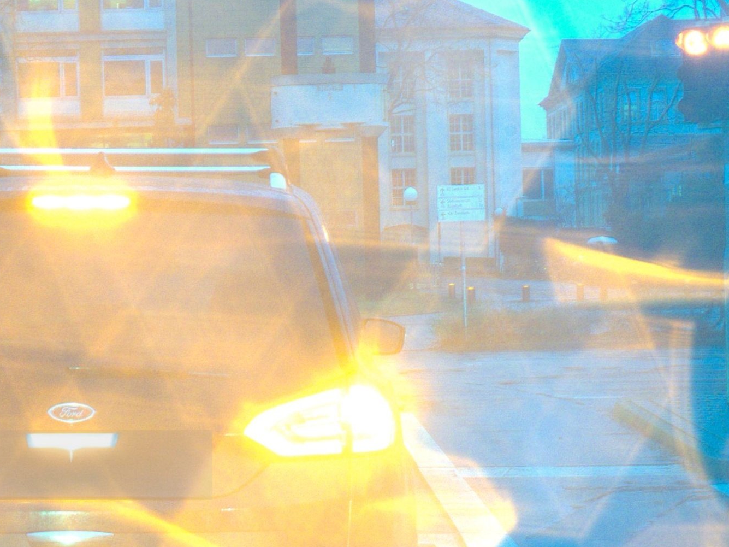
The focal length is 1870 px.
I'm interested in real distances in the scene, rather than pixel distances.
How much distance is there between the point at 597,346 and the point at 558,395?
0.42m

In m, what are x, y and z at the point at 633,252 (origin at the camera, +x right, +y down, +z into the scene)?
(1.81, -0.14, 12.68)

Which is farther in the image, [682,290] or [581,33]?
[581,33]

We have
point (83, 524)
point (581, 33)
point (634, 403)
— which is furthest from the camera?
point (581, 33)

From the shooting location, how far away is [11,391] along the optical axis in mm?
4662

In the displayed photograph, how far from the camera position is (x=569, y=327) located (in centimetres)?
1274

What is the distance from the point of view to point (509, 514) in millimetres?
12634

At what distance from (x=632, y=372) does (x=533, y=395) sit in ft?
2.22

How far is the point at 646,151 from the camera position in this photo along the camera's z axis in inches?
496

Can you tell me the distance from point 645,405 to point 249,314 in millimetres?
8246

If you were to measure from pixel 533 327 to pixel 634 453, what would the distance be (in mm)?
1074

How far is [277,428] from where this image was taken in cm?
478

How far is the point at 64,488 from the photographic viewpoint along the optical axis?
4677mm

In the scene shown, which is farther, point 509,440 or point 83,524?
point 509,440

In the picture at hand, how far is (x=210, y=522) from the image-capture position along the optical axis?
4706mm

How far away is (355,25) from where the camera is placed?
7838 cm

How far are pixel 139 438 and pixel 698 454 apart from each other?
27.3ft

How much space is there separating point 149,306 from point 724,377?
27.4 feet

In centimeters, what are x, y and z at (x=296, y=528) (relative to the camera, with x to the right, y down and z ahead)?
(-17, 64, 472)

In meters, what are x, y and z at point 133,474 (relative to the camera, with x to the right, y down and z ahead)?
(-0.58, 0.50, 4.70)

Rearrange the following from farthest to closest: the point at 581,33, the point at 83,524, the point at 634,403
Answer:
the point at 581,33 > the point at 634,403 > the point at 83,524

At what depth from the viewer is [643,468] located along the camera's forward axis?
12618mm

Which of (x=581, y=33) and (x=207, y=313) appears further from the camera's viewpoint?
(x=581, y=33)
